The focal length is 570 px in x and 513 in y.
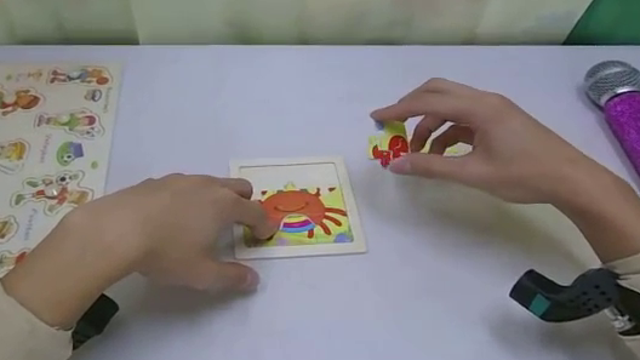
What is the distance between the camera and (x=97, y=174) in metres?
0.51

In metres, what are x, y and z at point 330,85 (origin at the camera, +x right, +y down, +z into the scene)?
(0.012, -0.115, 0.622)

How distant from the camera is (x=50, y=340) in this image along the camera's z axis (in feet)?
1.07

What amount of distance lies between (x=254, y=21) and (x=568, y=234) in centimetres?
39.8

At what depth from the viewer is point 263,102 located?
1.940ft

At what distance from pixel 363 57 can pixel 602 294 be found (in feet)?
1.23

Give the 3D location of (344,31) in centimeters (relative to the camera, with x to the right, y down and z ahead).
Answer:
(3.0, -19.8, 67.4)

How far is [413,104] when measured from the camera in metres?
0.47

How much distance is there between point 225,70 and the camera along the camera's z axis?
62.1 centimetres

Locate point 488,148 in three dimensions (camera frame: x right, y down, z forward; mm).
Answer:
(120, -26, 430)

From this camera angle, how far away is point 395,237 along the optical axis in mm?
502

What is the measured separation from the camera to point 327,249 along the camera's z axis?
490 mm

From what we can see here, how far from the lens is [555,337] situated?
46.8 cm

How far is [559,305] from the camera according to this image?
40.8 cm

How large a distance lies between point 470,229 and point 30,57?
1.654 feet
